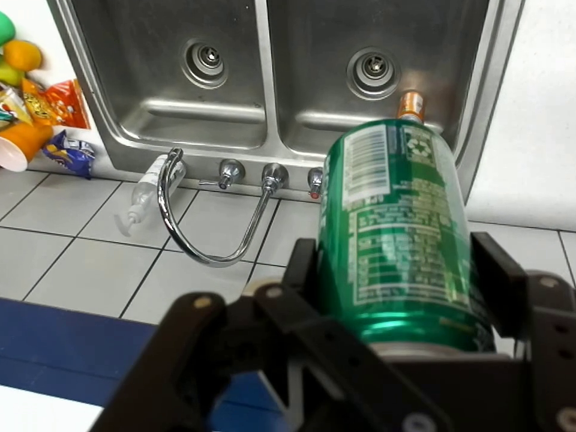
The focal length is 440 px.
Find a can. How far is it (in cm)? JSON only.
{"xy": [396, 234], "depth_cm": 13.5}
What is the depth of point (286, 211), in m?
0.981
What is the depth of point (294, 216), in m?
0.969
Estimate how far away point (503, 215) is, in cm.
91.9
